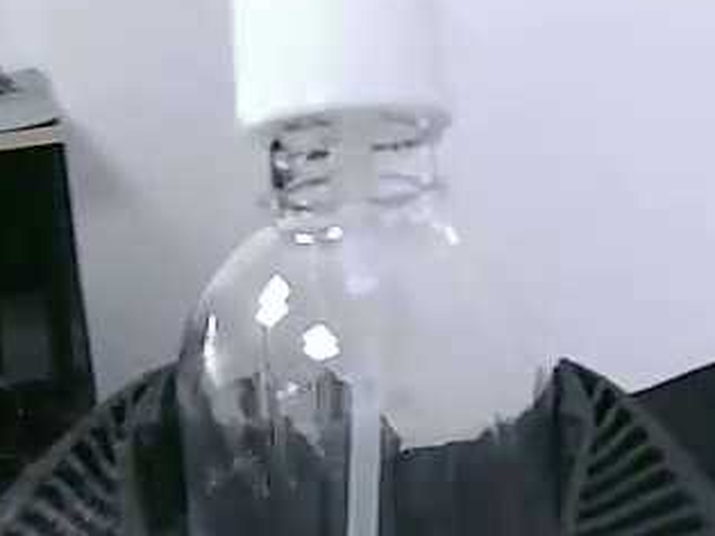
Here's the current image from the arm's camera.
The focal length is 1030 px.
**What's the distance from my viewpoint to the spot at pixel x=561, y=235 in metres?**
0.74 meters

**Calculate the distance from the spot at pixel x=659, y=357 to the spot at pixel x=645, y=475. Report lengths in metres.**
0.59 meters

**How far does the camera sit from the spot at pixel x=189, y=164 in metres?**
1.63 meters

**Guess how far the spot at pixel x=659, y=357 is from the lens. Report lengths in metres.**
0.68 meters

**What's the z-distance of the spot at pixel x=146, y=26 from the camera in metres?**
1.55 meters

